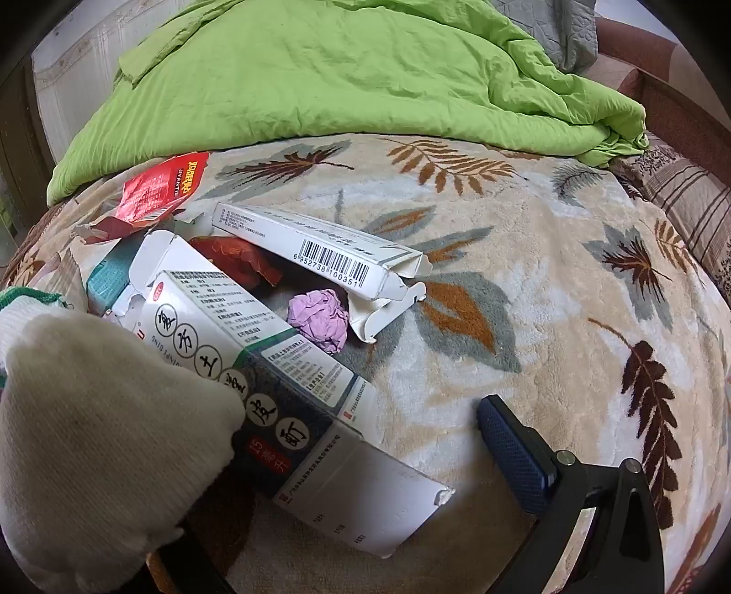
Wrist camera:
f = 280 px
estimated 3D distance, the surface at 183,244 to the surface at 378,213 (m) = 0.13
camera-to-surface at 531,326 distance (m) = 0.13
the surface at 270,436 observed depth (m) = 0.06
